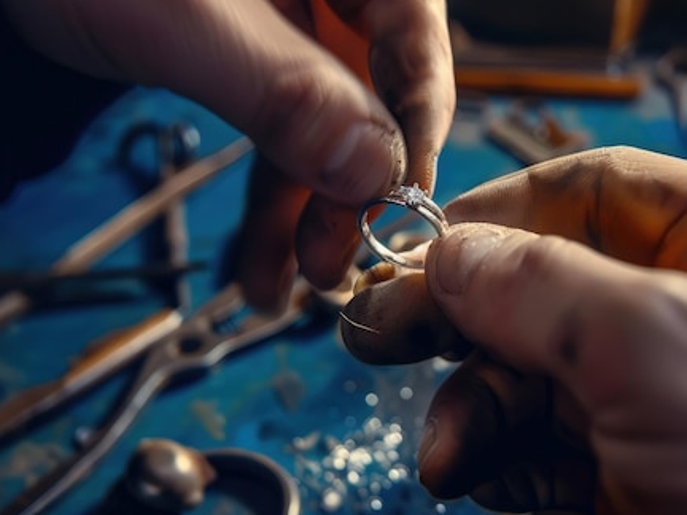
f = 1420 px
- width of the diamond ring in scene: 1.8 cm
